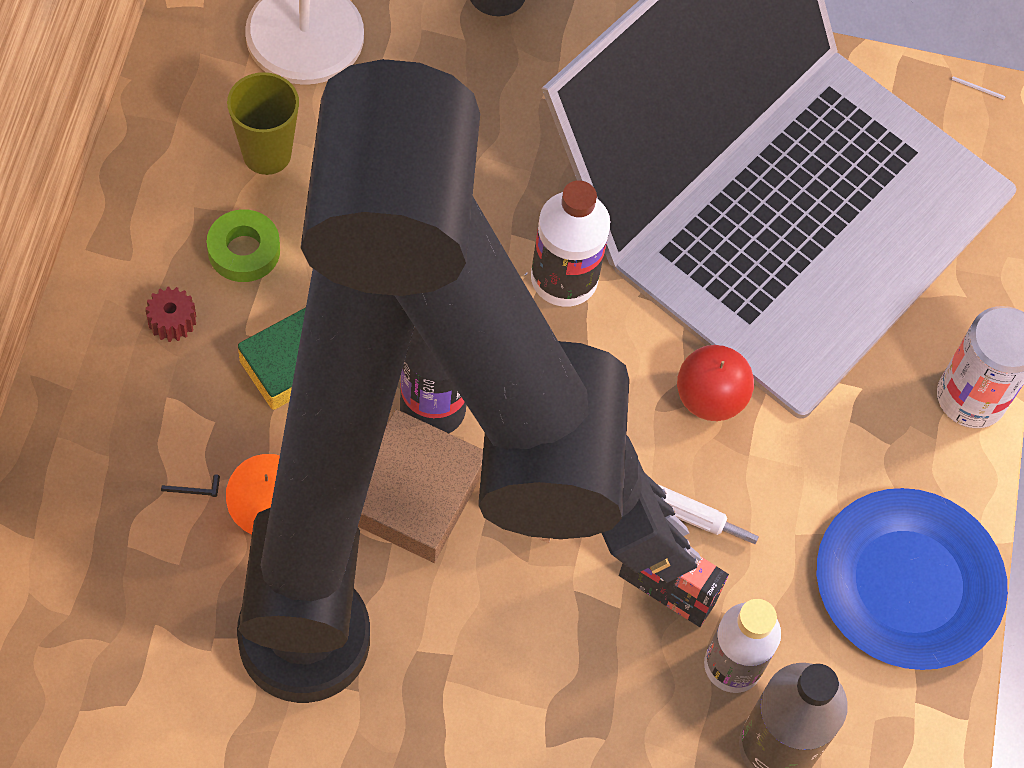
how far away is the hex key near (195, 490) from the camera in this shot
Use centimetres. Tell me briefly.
Roughly 179 cm.
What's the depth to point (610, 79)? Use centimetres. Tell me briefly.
182 cm, roughly.
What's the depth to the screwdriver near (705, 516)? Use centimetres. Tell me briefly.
About 179 cm from the camera.
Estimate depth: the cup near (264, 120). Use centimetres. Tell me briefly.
Estimated at 194 cm.
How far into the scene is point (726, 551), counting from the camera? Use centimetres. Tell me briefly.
It's 180 cm away.
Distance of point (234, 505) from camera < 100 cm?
no
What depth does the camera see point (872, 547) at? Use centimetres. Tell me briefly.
Its depth is about 181 cm.
